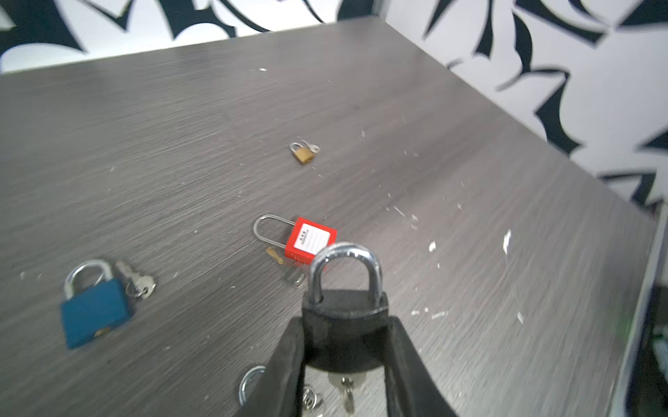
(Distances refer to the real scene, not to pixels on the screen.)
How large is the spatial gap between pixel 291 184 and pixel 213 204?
9.1 centimetres

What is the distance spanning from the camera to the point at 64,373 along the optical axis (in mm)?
173

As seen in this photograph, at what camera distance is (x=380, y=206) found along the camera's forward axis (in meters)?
0.305

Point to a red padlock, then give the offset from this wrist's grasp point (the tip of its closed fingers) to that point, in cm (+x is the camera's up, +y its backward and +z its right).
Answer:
(310,240), offset (1.1, -14.7, -3.2)

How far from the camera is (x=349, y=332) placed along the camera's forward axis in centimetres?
8.2

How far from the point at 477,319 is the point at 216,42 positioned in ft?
1.909

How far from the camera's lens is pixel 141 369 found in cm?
18.2

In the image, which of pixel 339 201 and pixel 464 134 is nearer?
pixel 339 201

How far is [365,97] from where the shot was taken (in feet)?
1.407

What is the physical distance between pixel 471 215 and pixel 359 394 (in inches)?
9.73

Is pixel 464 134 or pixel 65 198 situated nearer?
pixel 65 198

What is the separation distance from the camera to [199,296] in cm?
21.4

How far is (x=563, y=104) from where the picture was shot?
0.473 m

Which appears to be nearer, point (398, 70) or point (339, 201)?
point (339, 201)

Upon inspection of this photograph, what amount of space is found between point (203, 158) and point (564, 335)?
0.464 meters

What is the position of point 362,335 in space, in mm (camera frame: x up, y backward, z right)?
(-45, -83, 7)

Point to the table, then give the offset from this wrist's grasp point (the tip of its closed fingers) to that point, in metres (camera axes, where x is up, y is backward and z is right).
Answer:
(181,144), offset (0.116, -0.205, -0.207)

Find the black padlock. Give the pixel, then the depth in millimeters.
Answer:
[345,317], 81 millimeters

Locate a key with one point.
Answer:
(348, 392)

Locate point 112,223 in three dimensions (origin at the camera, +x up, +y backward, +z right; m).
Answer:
(-0.023, -0.234, -0.231)

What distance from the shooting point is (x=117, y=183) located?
0.842 ft
